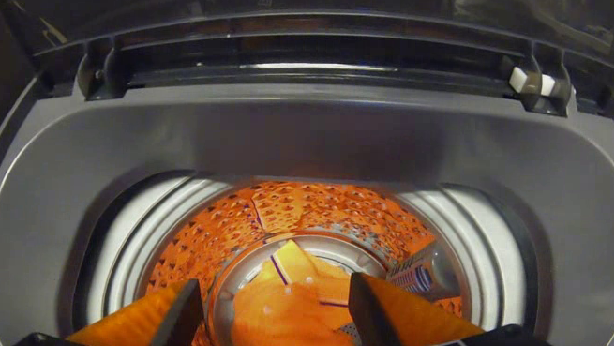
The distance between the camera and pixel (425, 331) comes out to 3.7 inches.
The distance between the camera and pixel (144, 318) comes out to 3.9 inches.
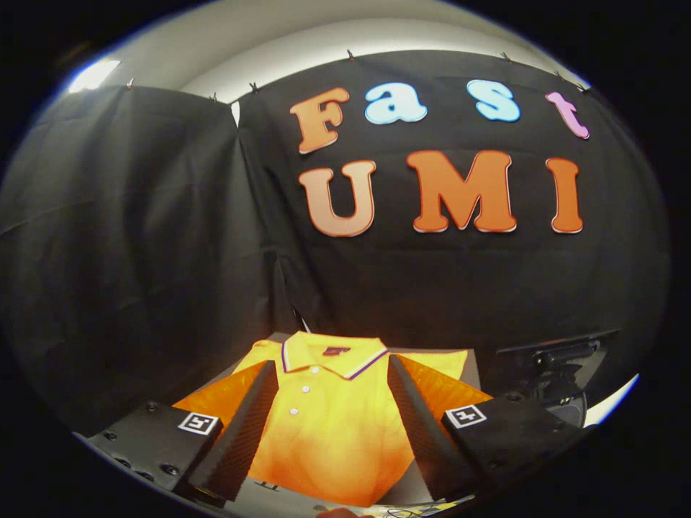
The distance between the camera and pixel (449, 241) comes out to 31.5 inches.
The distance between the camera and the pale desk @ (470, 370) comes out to 11.3 inches.
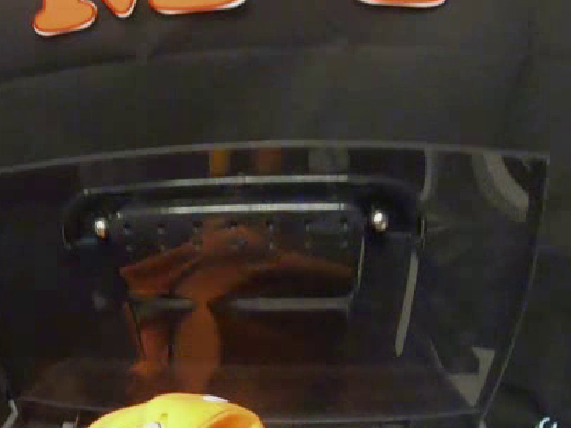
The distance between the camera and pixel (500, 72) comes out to 26.9 inches.
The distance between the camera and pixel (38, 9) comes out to 26.8 inches.
